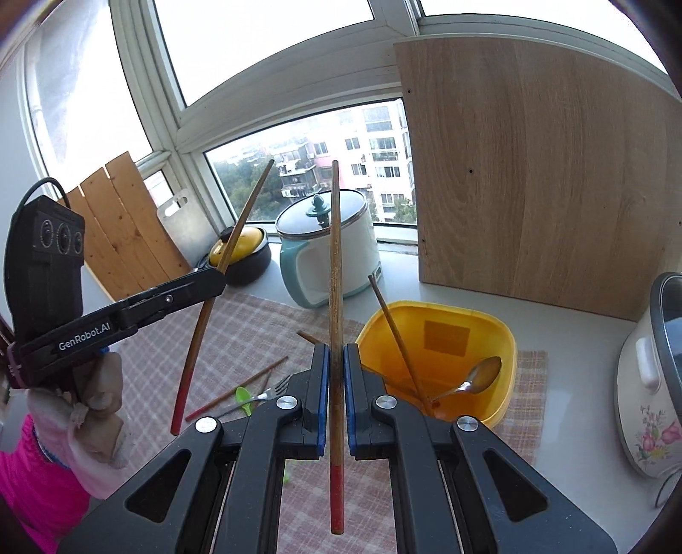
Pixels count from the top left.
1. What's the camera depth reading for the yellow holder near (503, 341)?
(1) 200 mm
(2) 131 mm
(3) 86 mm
1
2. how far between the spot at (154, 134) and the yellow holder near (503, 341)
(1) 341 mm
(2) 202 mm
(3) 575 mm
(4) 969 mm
4
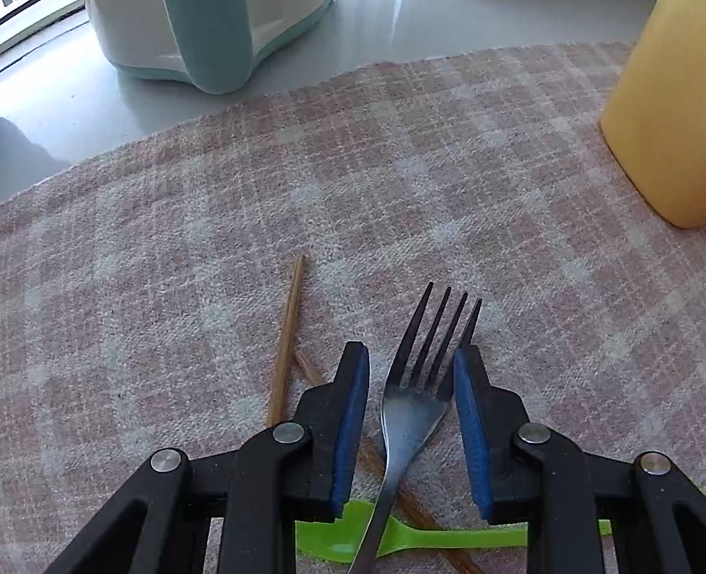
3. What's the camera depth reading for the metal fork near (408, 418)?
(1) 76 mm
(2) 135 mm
2
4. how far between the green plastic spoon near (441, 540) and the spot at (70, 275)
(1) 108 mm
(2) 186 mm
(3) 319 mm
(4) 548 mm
2
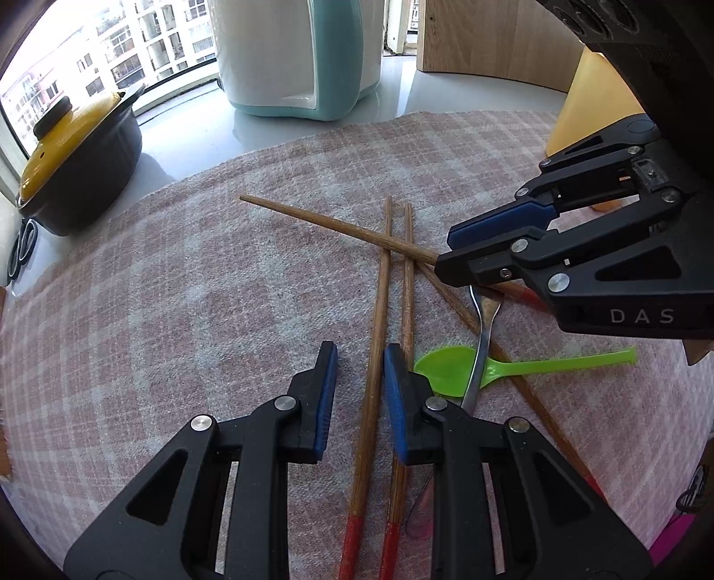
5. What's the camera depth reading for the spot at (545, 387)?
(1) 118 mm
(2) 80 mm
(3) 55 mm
1
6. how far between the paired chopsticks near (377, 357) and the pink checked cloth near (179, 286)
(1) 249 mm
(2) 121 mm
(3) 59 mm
2
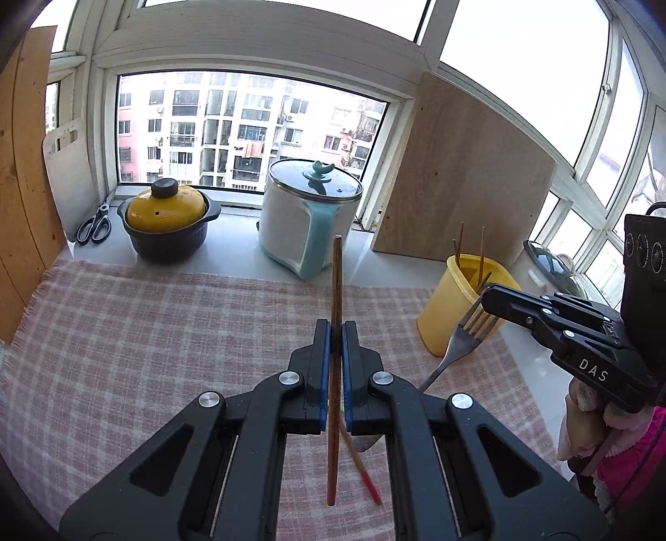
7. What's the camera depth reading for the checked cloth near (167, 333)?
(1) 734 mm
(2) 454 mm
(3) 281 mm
3
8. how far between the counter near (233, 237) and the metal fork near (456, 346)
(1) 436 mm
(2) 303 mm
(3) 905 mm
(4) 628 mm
1
